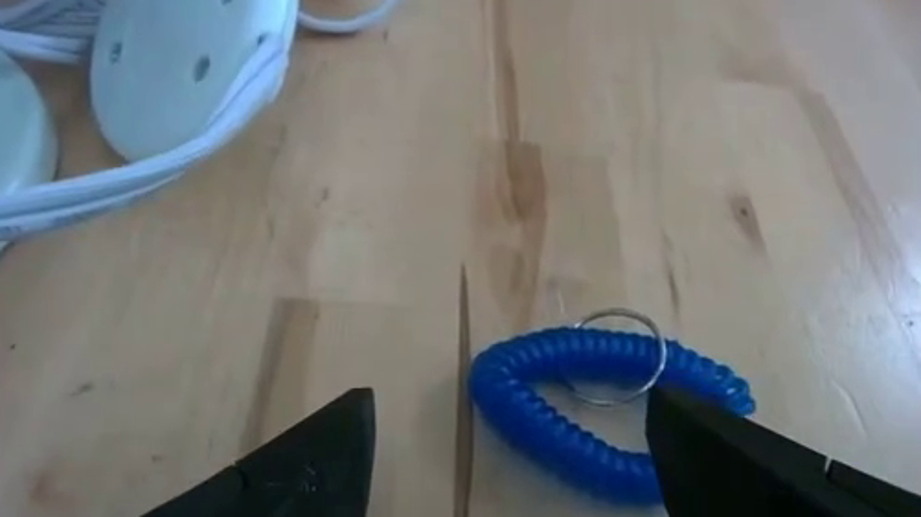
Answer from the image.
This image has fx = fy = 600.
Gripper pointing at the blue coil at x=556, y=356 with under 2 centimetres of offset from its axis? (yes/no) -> yes
